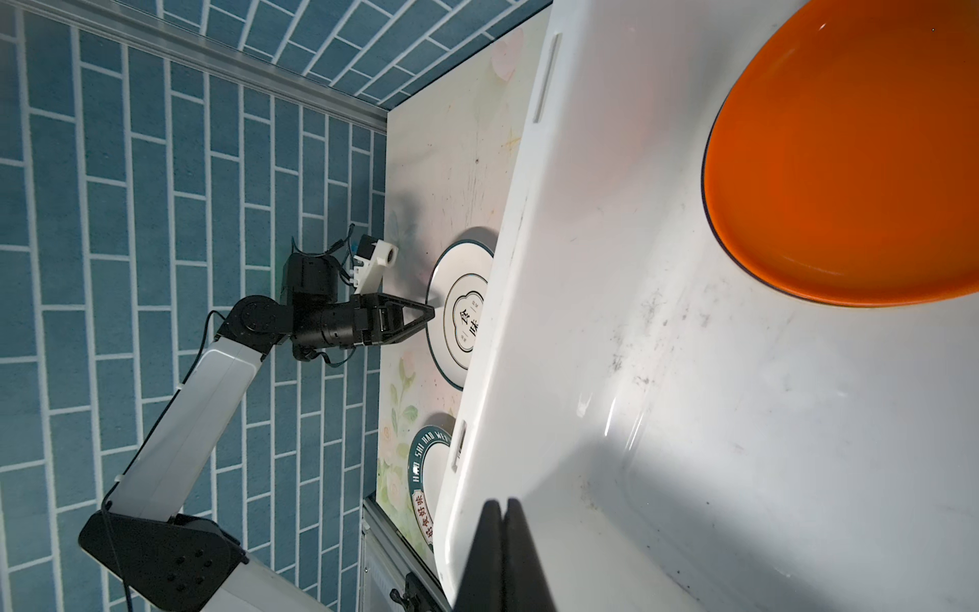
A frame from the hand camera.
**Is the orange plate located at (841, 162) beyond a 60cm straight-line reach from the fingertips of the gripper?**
No

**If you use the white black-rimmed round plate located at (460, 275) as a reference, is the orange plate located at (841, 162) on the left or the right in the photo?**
Right

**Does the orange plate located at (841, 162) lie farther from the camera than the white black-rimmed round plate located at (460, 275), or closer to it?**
Closer

